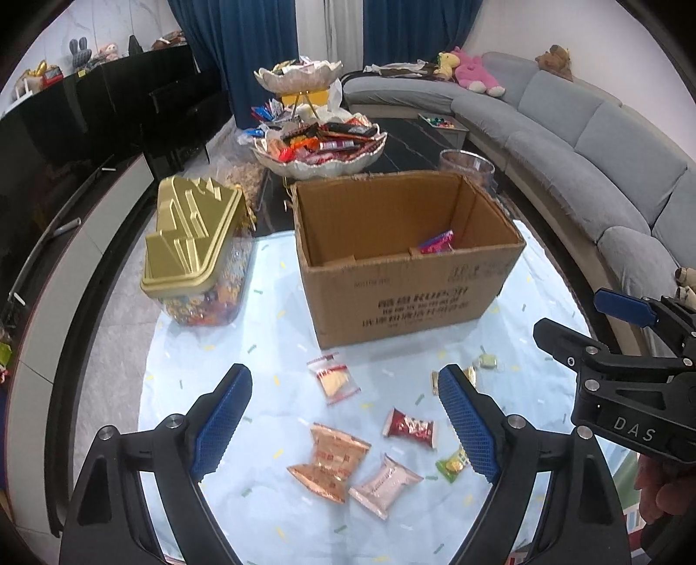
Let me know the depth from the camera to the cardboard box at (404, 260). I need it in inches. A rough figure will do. 9 in
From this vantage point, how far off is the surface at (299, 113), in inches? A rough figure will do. 29 in
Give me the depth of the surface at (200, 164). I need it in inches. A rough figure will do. 66 in
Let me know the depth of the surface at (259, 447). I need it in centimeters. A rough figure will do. 26 cm
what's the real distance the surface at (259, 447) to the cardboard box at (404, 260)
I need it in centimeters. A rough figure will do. 26 cm
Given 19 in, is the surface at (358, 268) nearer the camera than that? Yes
